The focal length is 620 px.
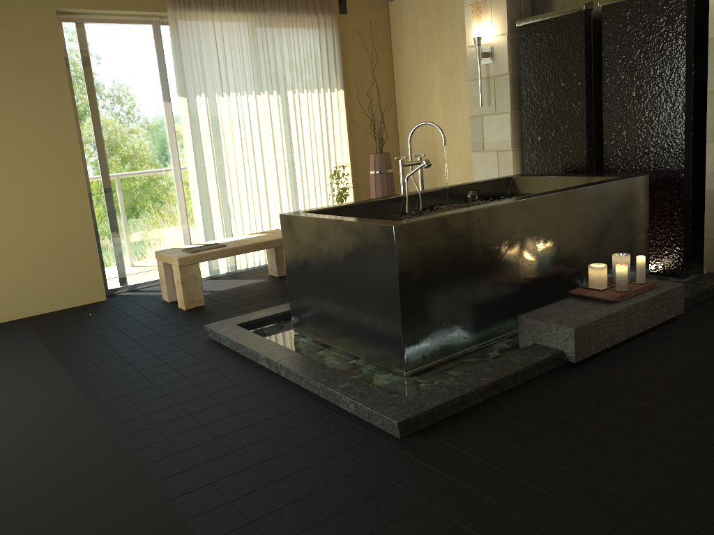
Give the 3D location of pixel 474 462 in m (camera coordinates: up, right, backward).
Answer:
(-0.72, 0.41, -2.17)

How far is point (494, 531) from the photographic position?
1.80 m

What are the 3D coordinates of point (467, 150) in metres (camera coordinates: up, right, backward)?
(1.05, 1.07, -6.01)

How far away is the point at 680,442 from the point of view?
2188 mm

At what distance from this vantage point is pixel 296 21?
588 cm

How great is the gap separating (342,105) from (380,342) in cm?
381

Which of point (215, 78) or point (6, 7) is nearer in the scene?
point (6, 7)

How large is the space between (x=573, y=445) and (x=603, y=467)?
16 centimetres

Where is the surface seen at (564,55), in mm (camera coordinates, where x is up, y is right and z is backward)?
(1517, 1551, -4621)

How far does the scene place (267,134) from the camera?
5833 mm

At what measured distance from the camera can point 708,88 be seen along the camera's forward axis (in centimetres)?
384

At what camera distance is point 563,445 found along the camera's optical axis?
2236 millimetres

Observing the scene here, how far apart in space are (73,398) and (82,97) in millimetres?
2926

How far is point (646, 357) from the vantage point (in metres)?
2.96

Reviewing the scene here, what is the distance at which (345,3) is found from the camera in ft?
20.4

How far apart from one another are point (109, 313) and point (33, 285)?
70 cm

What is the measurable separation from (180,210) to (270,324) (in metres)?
2.12

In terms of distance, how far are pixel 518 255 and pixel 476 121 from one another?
2.43m

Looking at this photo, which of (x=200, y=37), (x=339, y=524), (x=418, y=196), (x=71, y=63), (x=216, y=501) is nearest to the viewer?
(x=339, y=524)

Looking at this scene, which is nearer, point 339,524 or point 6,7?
point 339,524

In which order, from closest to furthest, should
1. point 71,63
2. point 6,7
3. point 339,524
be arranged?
point 339,524
point 6,7
point 71,63

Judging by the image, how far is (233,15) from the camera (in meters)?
5.51

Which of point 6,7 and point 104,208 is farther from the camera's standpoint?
point 104,208
